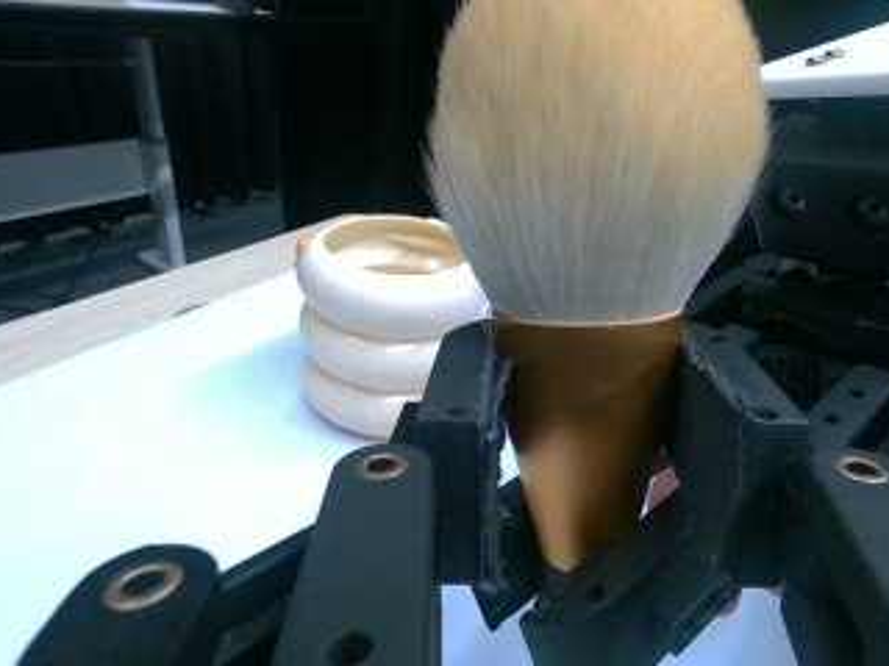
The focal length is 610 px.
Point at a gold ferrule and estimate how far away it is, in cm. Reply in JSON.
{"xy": [590, 395], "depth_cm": 8.8}
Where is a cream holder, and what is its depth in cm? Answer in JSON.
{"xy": [368, 376], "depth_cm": 30.8}
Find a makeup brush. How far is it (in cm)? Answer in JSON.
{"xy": [598, 131], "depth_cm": 7.1}
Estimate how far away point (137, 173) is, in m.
1.657
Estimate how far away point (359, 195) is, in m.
1.489
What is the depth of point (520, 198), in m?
0.076
